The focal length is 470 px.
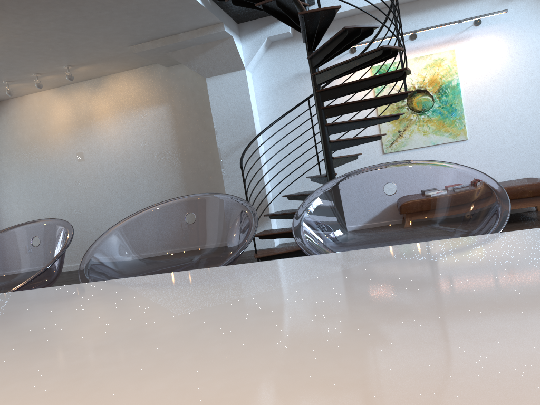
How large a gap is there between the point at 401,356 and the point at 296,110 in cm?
647

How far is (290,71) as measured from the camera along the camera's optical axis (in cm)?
669

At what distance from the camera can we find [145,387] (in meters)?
0.44

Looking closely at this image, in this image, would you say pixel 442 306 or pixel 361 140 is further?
pixel 361 140

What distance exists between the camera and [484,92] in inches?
241

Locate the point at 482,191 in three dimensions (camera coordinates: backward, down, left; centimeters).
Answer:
(-119, -3, -54)

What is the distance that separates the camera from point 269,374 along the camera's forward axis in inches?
16.8

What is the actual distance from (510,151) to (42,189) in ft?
23.5

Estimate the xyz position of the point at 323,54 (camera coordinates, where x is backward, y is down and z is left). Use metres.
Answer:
(-4.79, -1.52, -0.55)

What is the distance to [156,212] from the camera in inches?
61.5

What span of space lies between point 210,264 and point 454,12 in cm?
598

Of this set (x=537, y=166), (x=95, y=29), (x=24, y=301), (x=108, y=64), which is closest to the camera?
(x=24, y=301)

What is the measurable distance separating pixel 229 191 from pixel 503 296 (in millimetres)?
6293

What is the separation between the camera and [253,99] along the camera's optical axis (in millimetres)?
6734

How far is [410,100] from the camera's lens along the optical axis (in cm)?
634

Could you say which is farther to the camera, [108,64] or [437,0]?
[108,64]

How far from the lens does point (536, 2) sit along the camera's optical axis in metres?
5.90

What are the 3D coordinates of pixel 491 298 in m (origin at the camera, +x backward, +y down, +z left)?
(-0.53, 0.11, -0.25)

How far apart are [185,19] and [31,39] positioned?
5.72 feet

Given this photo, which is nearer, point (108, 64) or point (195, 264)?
point (195, 264)

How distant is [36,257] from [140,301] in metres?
1.08

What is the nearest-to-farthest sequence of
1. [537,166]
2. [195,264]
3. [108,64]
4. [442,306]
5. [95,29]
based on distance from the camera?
[442,306] → [195,264] → [95,29] → [537,166] → [108,64]

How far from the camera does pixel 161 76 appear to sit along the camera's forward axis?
715 cm
